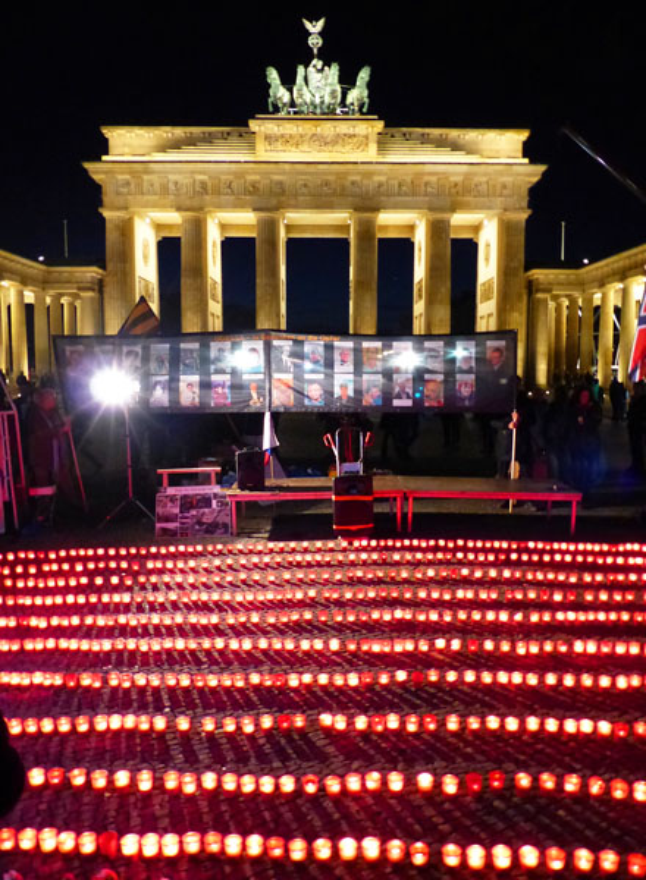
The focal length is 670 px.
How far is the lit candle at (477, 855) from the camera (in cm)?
324.0
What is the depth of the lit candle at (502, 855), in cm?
323.6
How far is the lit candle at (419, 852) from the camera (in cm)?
328.3
